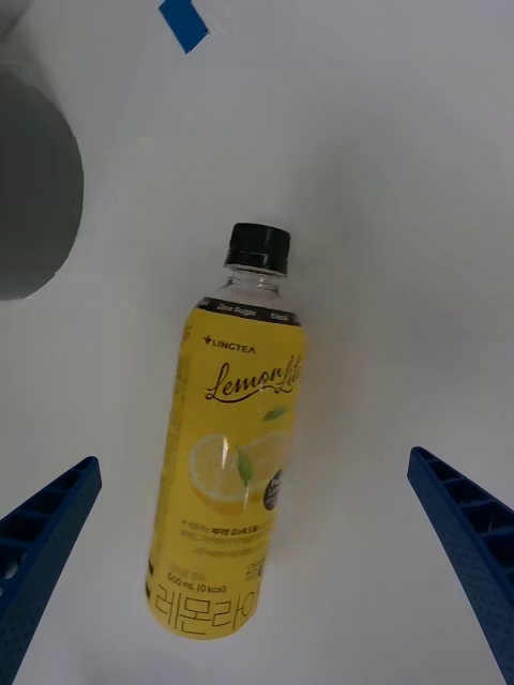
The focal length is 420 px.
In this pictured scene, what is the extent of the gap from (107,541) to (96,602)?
0.167 feet

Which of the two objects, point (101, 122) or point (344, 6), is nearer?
point (344, 6)

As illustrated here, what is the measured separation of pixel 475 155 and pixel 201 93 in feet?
0.524

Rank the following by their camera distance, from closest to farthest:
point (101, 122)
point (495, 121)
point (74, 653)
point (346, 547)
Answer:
point (495, 121) → point (346, 547) → point (101, 122) → point (74, 653)

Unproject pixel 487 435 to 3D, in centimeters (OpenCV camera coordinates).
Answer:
(11.8, 4.5, 20.9)

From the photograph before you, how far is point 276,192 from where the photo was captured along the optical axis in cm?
24.0

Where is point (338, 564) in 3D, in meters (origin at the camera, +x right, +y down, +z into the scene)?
(0.050, 0.126, 0.240)

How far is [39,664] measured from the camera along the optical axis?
0.333m

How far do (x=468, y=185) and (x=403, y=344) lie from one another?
3.31 inches

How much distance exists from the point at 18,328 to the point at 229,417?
21.5cm

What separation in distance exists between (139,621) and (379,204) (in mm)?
316

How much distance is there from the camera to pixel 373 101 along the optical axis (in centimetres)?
21.8

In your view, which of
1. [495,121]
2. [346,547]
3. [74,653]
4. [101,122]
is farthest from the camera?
[74,653]

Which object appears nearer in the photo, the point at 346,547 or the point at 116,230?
the point at 346,547

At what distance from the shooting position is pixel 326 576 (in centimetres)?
24.3

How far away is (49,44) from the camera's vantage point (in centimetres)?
29.1

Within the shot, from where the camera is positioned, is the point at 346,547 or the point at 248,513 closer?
the point at 248,513

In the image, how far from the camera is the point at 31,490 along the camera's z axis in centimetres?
32.3

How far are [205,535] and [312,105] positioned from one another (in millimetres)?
231

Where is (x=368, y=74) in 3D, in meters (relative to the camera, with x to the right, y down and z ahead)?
(0.061, -0.142, 0.218)

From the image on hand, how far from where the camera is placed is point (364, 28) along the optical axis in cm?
21.7

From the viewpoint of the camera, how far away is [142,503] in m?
0.286

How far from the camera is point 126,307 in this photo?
281 mm
